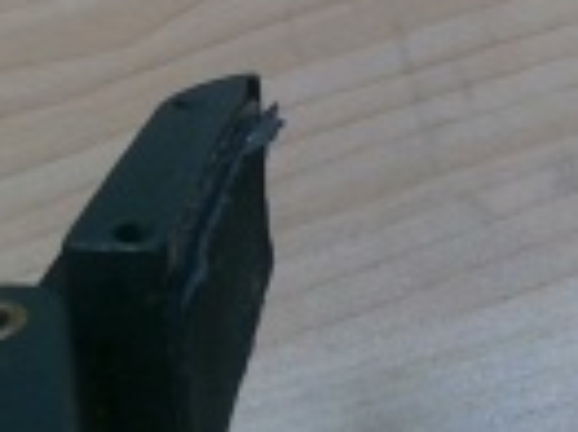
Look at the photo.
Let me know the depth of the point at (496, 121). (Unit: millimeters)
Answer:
It's roughly 163 mm from the lens.
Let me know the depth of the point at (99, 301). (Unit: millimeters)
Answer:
It's roughly 76 mm from the lens.
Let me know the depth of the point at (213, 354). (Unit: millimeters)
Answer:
It's roughly 86 mm from the lens.
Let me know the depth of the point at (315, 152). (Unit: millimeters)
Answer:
It's roughly 168 mm from the lens.
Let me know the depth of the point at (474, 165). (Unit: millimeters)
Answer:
It's roughly 161 mm from the lens.
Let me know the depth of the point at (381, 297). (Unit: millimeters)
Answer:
It's roughly 155 mm from the lens.
